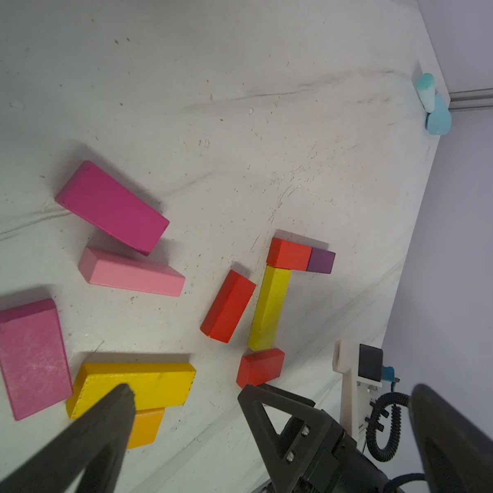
I need the distance between the fingertips and the red block located at <236, 291>. -> Approximately 6.8 inches.
The magenta block located at <25, 327> sits on which side of the fingers, left or right? -> Left.
Please find the distance between the yellow block located at <277, 276> and the gripper's fingertips. -> Approximately 8.3 inches.
From the fingertips, how would one move along the gripper's axes to arrive at the light pink block located at <107, 269>? -> Left: 3.9 inches; up: 0.0 inches; forward: 3.1 inches.
Depth of the magenta block located at <25, 327> from the viewer? -> Approximately 6.0 inches.
